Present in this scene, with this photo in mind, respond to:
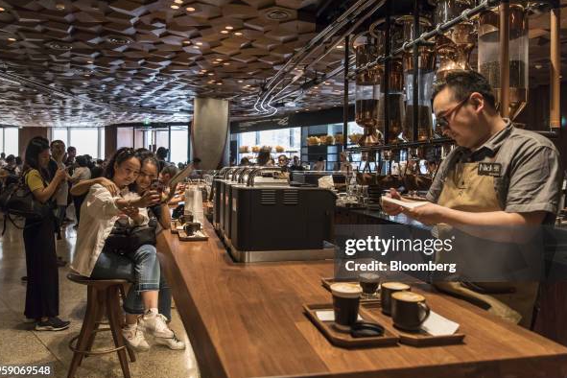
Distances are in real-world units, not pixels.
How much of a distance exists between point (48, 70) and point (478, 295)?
9714mm

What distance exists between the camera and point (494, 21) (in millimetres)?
1827

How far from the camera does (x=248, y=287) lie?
1501 millimetres

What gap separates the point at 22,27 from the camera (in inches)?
241

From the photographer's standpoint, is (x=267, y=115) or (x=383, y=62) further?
(x=267, y=115)

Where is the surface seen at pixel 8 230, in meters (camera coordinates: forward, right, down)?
(8.36, -5.14, 0.78)

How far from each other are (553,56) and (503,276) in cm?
94

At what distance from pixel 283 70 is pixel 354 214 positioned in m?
4.56

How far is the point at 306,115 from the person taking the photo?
51.3ft

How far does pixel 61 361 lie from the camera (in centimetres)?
292

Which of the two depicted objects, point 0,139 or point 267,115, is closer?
point 267,115

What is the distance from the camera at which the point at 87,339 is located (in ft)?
8.38

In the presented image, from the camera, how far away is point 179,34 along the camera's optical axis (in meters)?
6.34

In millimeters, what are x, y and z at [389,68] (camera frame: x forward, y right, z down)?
(2707, 636, -726)

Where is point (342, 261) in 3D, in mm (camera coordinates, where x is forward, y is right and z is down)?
(1539, 204, 248)

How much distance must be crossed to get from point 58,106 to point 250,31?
35.2 feet

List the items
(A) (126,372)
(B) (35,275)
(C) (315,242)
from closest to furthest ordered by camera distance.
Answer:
(C) (315,242), (A) (126,372), (B) (35,275)

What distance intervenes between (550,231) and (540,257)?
4.6 inches

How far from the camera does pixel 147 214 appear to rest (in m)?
3.00

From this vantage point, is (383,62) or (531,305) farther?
(383,62)

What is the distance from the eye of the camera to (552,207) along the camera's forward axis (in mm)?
1366

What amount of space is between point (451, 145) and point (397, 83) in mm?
752

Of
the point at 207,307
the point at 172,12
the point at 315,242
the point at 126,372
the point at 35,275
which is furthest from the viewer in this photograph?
the point at 172,12
